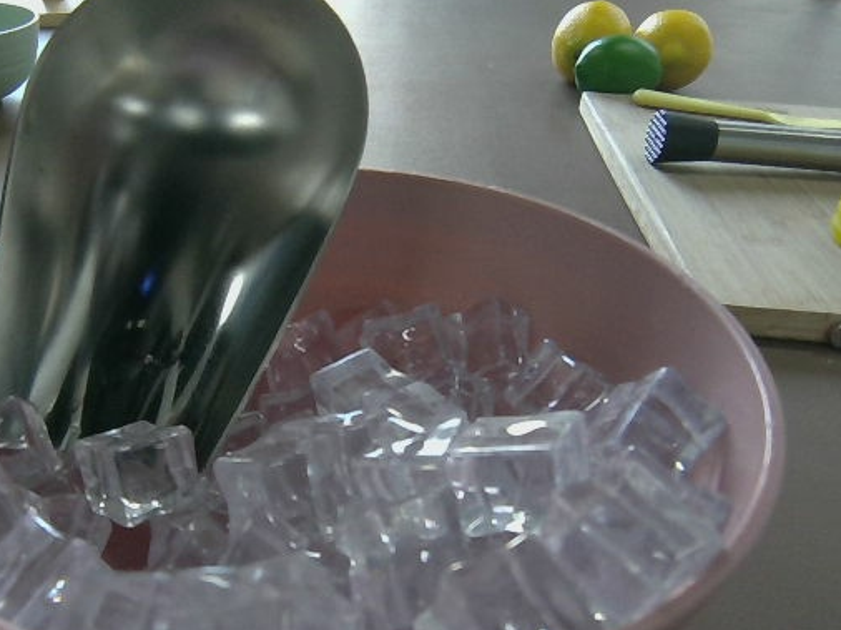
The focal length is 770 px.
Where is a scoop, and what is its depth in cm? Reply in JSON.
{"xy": [190, 135], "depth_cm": 21.9}
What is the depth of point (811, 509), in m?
0.276
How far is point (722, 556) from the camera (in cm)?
14.2
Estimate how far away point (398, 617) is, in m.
0.156
